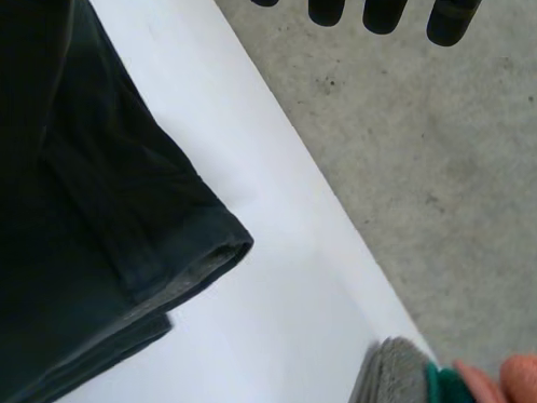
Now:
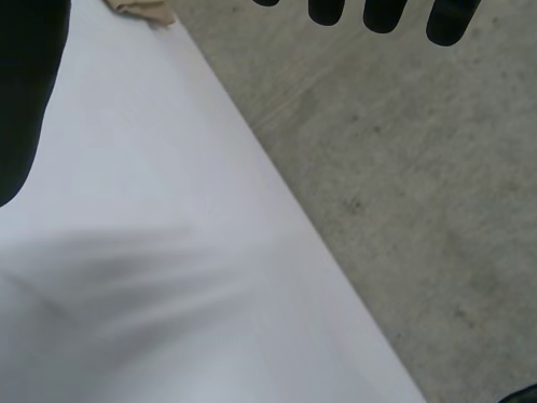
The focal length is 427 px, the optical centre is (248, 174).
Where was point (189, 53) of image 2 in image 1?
out of view
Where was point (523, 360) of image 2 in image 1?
[488, 243]
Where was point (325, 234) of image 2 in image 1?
[293, 117]
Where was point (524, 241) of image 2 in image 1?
[509, 125]
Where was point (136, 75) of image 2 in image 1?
out of view
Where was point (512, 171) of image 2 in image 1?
[510, 46]
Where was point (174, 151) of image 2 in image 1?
[113, 12]
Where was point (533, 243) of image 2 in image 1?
[518, 127]
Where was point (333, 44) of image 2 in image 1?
out of view
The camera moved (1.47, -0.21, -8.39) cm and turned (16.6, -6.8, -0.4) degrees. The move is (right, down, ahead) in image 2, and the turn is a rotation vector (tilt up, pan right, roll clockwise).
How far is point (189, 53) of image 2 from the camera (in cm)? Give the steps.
In image 1: out of view, so can't triangulate
Depth ~ 73.4 cm
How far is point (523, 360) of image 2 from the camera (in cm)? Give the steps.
In image 1: (488, 243)
Lens distortion: small
Corrected for the turn = (488, 243) rotated by (-16.6, 6.8, 0.4) degrees = (589, 395)
Disparity in x = 589 - 523 = 66 px
Pixels from centre = 589 - 248 = 341 px
Depth = (focal length * move right - pixels from centre * move ahead) / disparity = (427 * 1.47 - 341 * (-8.39)) / 66 = (627.69 - (-2860.99)) / 66 = 3488.68 / 66 = 52.9 cm
